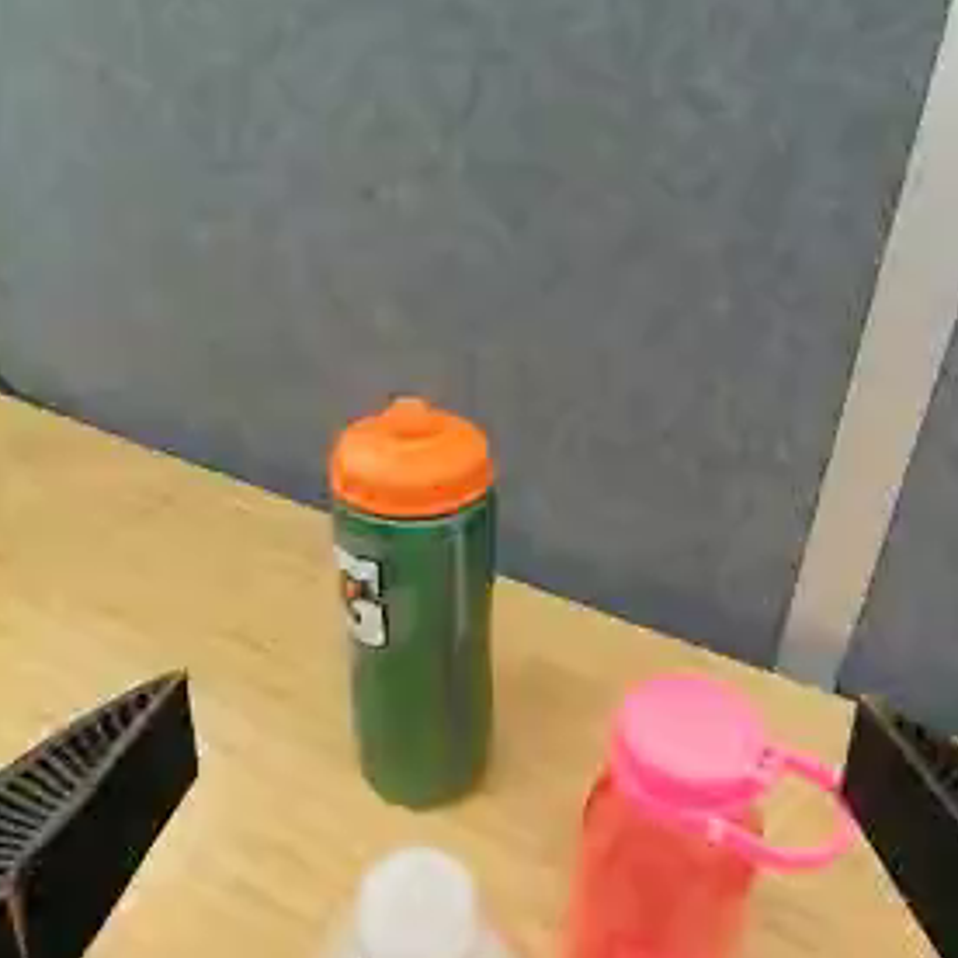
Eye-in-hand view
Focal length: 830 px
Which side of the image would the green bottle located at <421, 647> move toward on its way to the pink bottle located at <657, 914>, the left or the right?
Right
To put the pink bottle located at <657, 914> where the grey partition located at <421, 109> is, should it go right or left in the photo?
Left
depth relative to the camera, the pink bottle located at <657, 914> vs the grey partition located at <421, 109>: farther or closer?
Closer
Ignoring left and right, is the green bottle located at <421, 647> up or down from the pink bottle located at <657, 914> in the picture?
Up
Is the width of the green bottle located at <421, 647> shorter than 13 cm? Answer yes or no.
Yes
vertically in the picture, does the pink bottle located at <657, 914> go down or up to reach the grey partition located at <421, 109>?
Up
